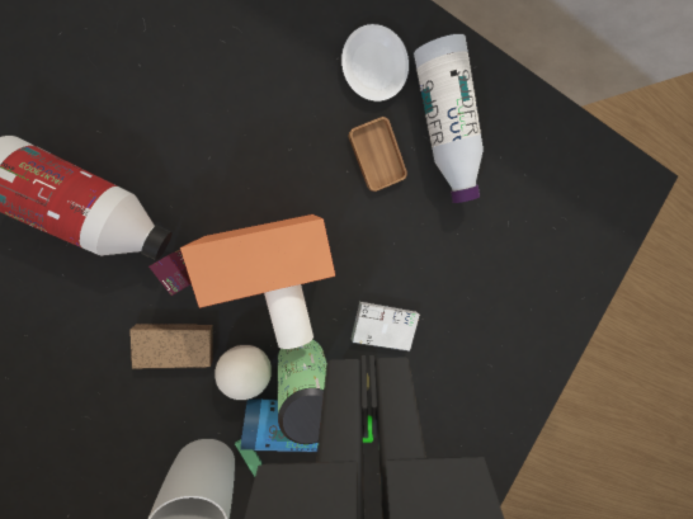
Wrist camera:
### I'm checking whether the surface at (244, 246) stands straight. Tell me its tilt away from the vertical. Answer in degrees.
~90 degrees

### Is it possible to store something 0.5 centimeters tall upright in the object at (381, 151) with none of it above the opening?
yes

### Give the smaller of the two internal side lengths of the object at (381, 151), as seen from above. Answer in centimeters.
~4.0 centimeters

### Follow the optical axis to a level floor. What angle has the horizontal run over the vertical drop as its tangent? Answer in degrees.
~13 degrees

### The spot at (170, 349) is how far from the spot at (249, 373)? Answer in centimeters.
~8.9 centimeters

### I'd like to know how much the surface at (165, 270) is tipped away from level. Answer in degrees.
~0 degrees

